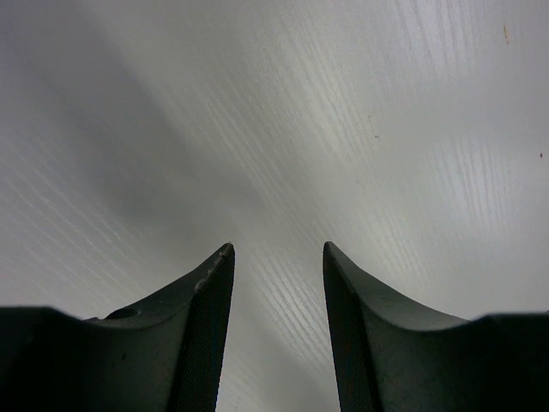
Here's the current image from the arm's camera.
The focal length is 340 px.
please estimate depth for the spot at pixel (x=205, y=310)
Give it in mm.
90 millimetres
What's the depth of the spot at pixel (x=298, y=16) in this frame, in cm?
13.9 centimetres
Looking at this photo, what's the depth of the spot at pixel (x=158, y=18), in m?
0.125 metres
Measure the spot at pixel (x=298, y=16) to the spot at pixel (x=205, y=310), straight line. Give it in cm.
12.1 centimetres
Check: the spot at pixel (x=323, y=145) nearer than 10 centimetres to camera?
no
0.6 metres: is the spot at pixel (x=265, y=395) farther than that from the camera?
no
